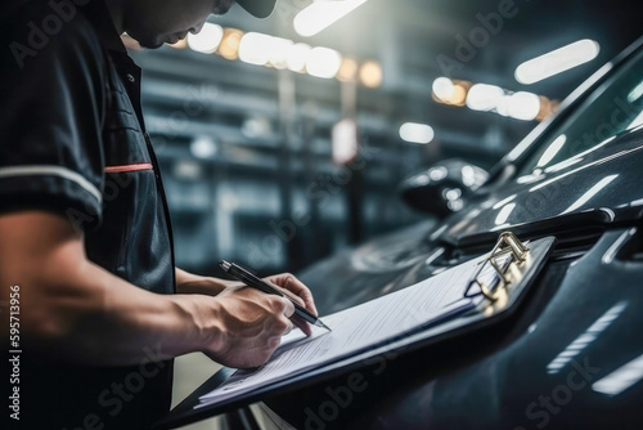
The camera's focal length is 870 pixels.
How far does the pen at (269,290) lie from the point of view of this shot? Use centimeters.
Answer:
About 103.8 centimeters
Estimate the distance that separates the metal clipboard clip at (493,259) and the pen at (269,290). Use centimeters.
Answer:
About 28.2 centimeters
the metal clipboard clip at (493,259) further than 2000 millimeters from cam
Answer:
No
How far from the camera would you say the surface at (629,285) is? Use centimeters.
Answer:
About 82.6 centimeters
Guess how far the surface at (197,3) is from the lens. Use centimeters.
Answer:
About 100.6 centimeters
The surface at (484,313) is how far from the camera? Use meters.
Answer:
About 0.814 meters
